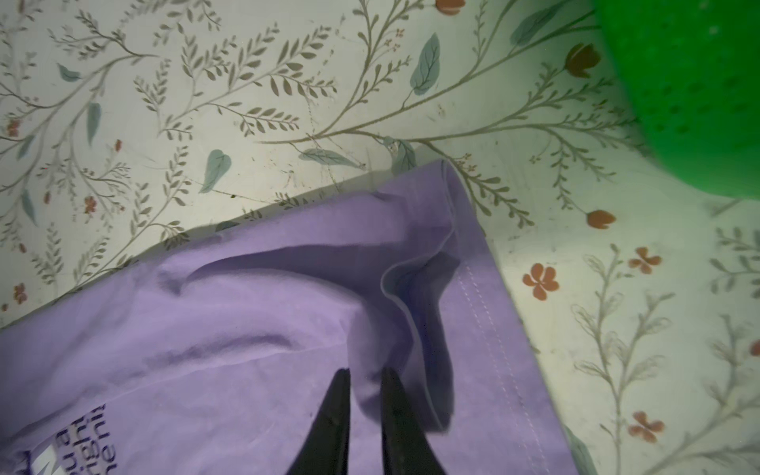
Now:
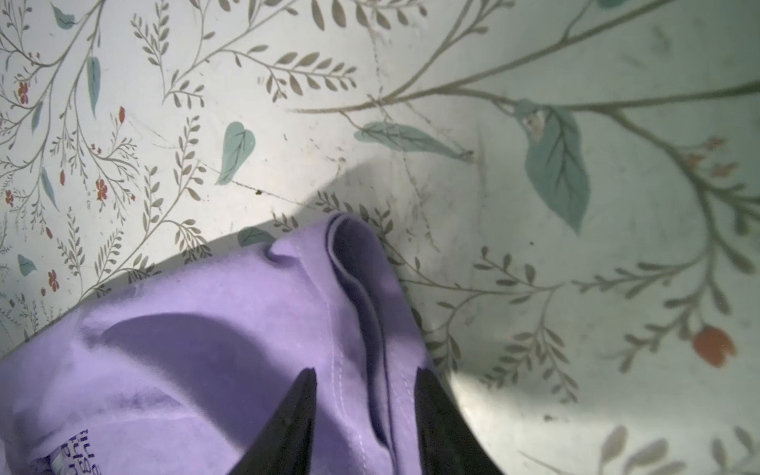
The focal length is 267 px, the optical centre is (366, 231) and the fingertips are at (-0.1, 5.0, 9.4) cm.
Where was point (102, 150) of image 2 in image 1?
[95, 173]
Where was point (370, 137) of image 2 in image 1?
[308, 157]
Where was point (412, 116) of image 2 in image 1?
[332, 145]
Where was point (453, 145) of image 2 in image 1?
[355, 160]
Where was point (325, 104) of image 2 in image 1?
[280, 138]
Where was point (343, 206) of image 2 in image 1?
[292, 200]
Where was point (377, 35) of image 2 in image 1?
[310, 100]
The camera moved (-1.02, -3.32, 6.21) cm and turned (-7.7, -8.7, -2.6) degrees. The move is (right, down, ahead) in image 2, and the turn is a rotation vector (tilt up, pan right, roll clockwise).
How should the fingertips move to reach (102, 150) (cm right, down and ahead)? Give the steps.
Match in image 1: (95, 173)
Lens distortion: small
Corrected for the turn = (95, 173) rotated by (7.7, 8.7, 2.6) degrees = (162, 134)
Shift in x = 162 - 102 = 60 px
Pixels from centre = 162 - 366 = -204 px
Depth = (focal length · move right - pixels from centre · move ahead) / shift = (267 · (-1.02) - (-204) · 6.21) / 60 = (-272.34 - (-1266.84)) / 60 = 994.5 / 60 = 16.6 cm
Right of the camera ≈ -16.4 cm
Down from the camera ≈ -4.7 cm
From the fingertips = (right, down, depth) - fingertips = (-16.4, -4.7, 16.6) - (-0.1, 5.0, 9.4) = (-16.3, -9.7, 7.2) cm
Between the fingers? no
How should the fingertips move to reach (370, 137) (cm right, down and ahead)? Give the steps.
Match in image 1: (308, 157)
Lens distortion: small, but non-square pixels can throw off triangulation
Estimated depth ≈ 10.1 cm
Right of the camera ≈ 0.1 cm
Down from the camera ≈ -3.3 cm
From the fingertips = (right, down, depth) - fingertips = (0.1, -3.3, 10.1) - (-0.1, 5.0, 9.4) = (0.2, -8.3, 0.7) cm
Between the fingers? no
